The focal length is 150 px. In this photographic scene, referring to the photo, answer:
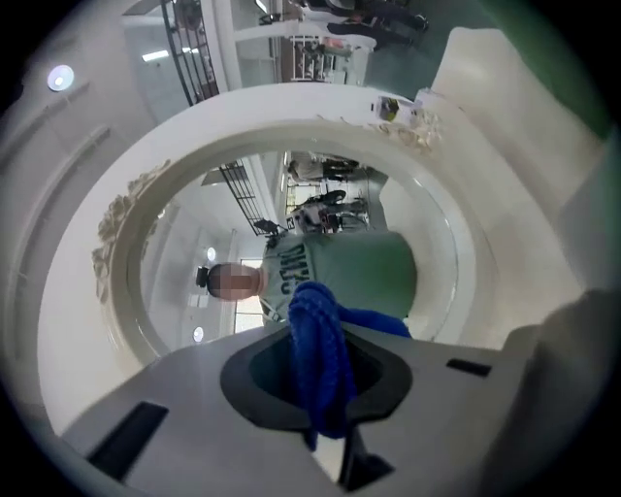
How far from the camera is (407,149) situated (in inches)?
9.67

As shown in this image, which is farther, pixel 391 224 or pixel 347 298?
pixel 391 224

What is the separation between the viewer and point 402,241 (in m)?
0.555

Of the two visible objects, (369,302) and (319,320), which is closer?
(319,320)

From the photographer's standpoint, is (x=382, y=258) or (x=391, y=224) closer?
(x=382, y=258)

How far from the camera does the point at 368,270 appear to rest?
534mm

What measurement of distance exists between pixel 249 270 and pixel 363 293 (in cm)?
51.8

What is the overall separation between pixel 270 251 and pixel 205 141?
0.535 m

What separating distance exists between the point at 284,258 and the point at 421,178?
57.0 centimetres

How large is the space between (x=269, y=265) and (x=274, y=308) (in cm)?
19.8

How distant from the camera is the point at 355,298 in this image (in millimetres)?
528

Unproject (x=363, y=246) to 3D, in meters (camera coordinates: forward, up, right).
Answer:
(0.578, 0.007, 0.215)

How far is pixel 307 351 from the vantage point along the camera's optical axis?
73 millimetres

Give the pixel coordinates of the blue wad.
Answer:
(320, 360)

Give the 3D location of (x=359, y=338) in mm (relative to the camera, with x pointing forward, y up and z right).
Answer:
(76, -53, 29)

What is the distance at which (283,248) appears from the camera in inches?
27.07

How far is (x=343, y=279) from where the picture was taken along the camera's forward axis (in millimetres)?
543

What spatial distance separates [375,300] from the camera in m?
0.520
